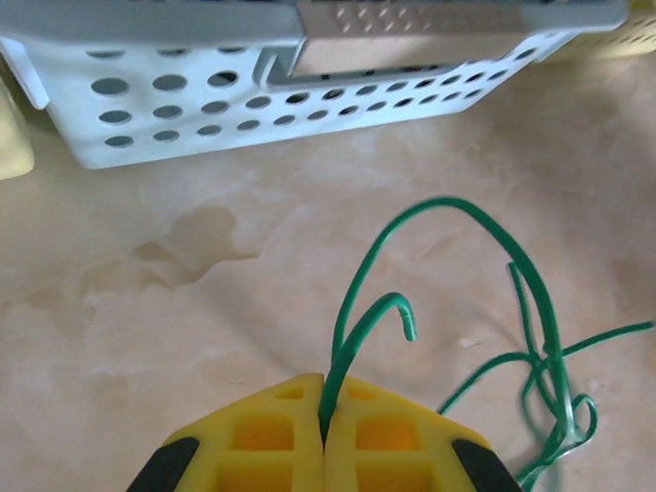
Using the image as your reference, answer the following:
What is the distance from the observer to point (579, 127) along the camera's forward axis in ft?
0.85

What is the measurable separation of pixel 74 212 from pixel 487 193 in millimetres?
193

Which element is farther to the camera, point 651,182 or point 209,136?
point 651,182

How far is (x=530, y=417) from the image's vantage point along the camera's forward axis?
18.9 cm

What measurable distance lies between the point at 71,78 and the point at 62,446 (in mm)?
109

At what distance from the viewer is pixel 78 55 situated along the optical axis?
89 millimetres

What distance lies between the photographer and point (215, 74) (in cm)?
11.7

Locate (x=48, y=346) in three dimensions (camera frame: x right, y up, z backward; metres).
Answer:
(-0.089, -0.032, -0.131)

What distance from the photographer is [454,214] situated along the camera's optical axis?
0.672 feet

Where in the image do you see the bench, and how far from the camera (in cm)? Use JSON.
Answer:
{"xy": [154, 308], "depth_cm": 14.5}

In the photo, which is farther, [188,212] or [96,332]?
[188,212]

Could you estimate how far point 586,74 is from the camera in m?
0.28

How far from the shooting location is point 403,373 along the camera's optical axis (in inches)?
6.79

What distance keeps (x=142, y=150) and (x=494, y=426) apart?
18.6cm

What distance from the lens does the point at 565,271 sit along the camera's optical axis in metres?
0.22

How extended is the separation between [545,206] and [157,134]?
0.21 metres

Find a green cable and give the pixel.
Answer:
(451, 203)

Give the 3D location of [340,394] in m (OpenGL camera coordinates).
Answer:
(0.004, -0.029, -0.081)
